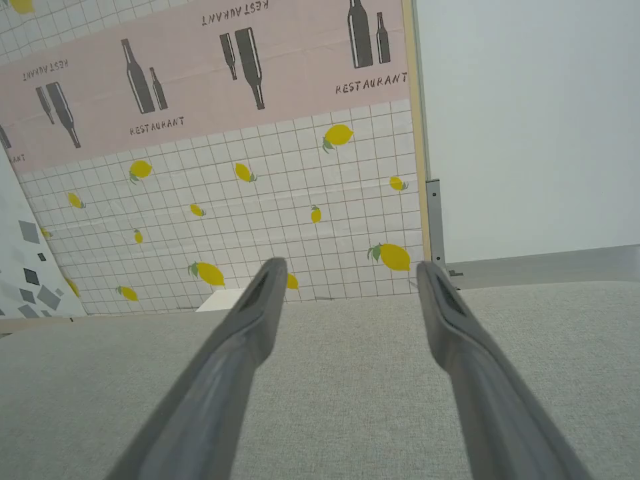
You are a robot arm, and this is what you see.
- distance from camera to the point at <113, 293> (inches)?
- 46.7 inches
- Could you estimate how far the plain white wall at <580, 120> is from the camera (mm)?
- 843 millimetres
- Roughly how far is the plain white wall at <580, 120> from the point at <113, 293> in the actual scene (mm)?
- 1562 millimetres
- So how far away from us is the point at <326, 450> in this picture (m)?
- 0.245 metres
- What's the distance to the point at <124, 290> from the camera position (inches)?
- 46.0 inches
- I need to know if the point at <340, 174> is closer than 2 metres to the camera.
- yes
